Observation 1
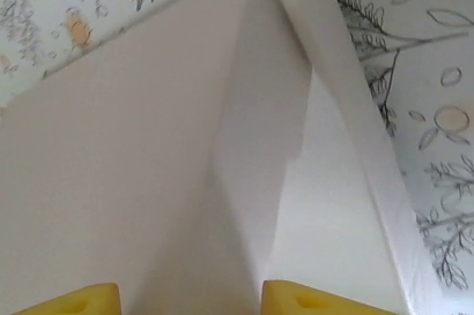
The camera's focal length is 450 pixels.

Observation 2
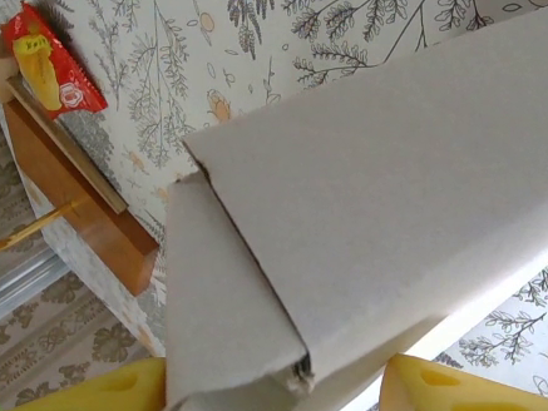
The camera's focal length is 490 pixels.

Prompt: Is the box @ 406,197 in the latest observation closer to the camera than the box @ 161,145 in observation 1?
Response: yes

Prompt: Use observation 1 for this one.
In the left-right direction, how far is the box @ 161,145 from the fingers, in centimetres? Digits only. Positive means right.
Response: -0.8

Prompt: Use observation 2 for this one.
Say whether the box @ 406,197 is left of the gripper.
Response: no

